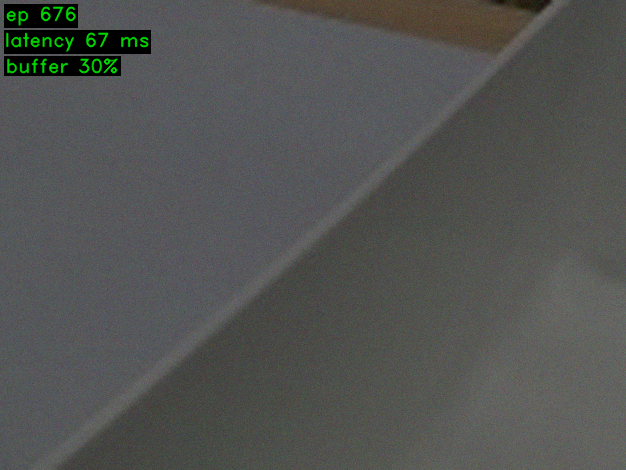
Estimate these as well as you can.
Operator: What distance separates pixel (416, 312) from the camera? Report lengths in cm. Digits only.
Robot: 24.3
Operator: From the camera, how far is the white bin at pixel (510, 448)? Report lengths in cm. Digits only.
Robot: 27.0
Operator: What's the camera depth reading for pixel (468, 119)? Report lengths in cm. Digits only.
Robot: 23.5
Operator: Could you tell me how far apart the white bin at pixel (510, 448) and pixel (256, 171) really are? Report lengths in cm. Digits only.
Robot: 16.1
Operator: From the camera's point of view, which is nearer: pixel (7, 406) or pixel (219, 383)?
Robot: pixel (219, 383)
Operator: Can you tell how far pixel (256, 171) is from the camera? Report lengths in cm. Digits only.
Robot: 39.0
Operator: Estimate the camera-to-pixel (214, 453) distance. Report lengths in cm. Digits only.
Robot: 18.0
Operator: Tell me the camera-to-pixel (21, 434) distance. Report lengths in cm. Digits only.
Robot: 27.7
